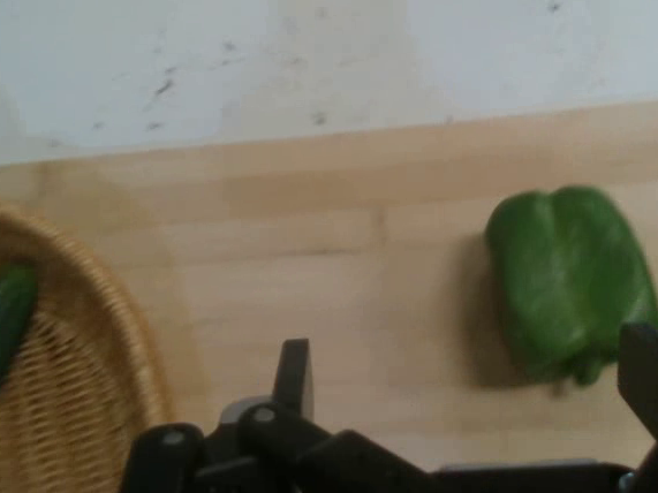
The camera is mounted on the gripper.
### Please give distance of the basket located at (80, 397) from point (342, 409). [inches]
5.3 inches

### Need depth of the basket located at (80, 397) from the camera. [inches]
The depth is 14.3 inches.

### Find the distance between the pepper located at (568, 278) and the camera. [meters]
The camera is 0.295 meters from the pepper located at (568, 278).

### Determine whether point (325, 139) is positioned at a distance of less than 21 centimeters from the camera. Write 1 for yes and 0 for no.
0

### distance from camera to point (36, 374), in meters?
Somewhere near 0.367 meters.

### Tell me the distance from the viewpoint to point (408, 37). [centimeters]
40.0 centimeters.

